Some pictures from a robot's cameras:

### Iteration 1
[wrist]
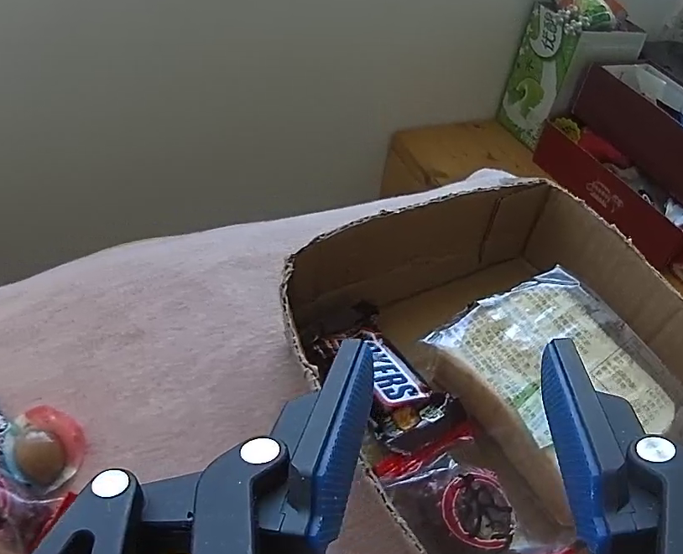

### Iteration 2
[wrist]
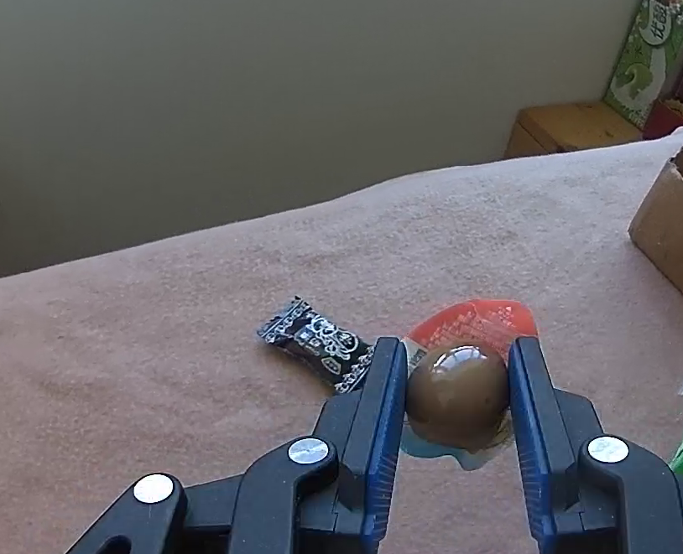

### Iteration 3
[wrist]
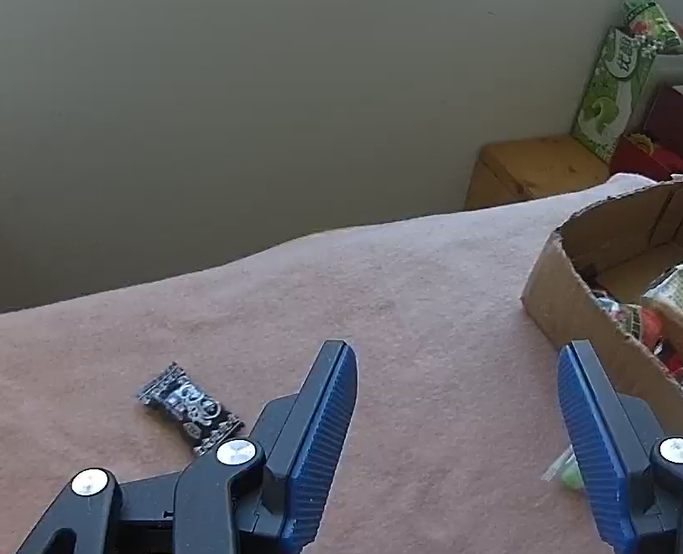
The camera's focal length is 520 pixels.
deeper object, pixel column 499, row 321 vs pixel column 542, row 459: pixel column 499, row 321
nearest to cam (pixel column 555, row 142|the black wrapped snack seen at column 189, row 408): black wrapped snack seen at column 189, row 408
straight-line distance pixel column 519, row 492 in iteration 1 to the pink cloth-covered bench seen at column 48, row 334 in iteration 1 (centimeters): 24.9
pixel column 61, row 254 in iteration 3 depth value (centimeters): 68.4
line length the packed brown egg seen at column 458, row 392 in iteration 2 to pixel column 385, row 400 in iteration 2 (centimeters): 1.8
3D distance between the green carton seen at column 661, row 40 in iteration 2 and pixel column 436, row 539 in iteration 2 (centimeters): 90.3
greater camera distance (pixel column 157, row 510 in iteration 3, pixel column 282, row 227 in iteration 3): pixel column 282, row 227 in iteration 3
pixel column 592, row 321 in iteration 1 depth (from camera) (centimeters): 21.7
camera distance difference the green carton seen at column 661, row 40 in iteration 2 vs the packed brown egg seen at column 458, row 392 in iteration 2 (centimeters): 60.1
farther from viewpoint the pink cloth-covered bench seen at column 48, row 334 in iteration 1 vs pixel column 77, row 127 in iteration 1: pixel column 77, row 127 in iteration 1
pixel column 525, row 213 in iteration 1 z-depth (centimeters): 27.8
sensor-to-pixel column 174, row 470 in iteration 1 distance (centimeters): 21.5
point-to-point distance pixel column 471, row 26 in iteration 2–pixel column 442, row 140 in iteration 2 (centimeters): 20.5
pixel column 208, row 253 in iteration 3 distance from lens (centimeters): 79.8
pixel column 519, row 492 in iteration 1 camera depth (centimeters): 20.3
